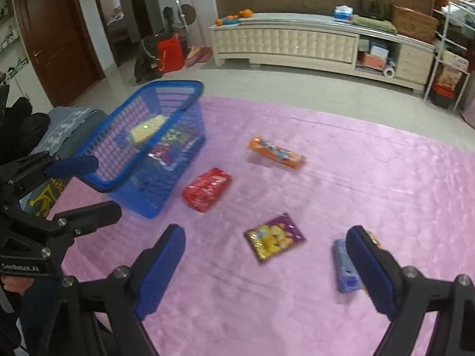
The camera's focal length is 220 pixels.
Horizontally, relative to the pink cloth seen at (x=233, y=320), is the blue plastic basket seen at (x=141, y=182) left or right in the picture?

left

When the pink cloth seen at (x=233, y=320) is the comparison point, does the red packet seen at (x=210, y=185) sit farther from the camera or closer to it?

farther

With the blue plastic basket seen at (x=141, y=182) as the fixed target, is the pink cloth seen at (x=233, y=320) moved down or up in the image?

up

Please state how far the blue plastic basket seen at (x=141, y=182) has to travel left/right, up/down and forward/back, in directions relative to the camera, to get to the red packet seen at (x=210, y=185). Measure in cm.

8.5 cm to the right, 0.9 cm down and 8.2 cm forward

